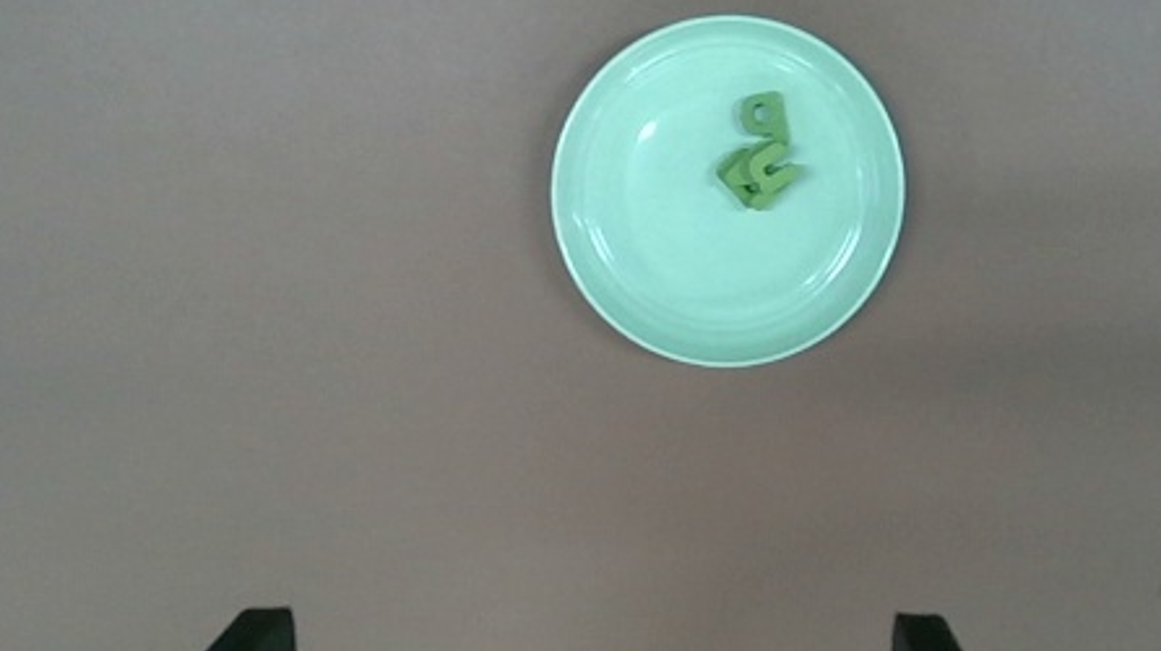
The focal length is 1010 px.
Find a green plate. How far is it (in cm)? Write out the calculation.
Position in the image: (696, 277)
Edge pixels: (727, 16), (727, 365)
Size in pixels = 365 - 16 = 349 px
Actual size ≈ 19.9 cm
Depth = focal length · actual size / size in pixels = 1010 · 19.9 / 349 = 57.6 cm
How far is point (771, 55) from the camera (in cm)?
57.5
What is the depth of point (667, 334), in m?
0.598
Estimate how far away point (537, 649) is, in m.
0.658
